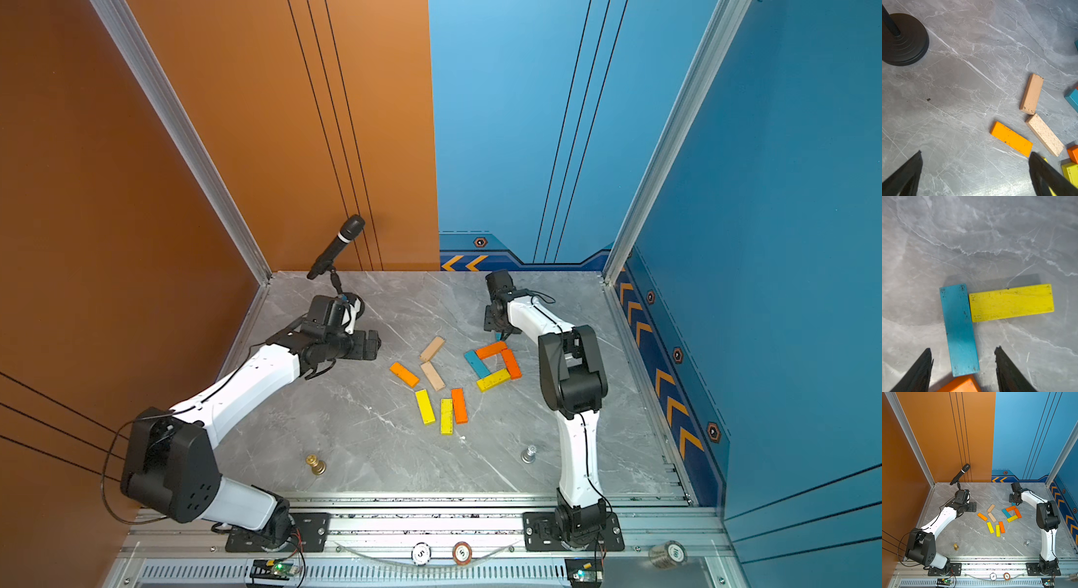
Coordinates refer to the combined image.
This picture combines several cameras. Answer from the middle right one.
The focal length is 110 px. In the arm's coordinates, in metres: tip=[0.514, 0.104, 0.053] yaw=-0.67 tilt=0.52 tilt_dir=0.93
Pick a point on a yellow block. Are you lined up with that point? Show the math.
Yellow block: at (1011, 303)
Spot straight below the gripper: (964, 343)
Gap right in the picture ~ 0.050 m
Gap up in the picture ~ 0.041 m
Picture right, in the arm's axes = (cos(yaw), sin(yaw)) = (cos(-0.67), sin(-0.67)) = (0.784, -0.621)
Picture up, in the arm's axes = (-sin(yaw), cos(yaw)) = (0.621, 0.784)
Move = gap right * picture right + gap up * picture up = 0.050 * (0.784, -0.621) + 0.041 * (0.621, 0.784) = (0.065, 0.001) m
Target = tip + move = (0.514, 0.104) + (0.065, 0.001) = (0.579, 0.105) m
Distance to move = sqrt(0.065**2 + 0.001**2) = 0.065 m
Lined up (within 0.02 m)? 0.065 >= 0.02, so no
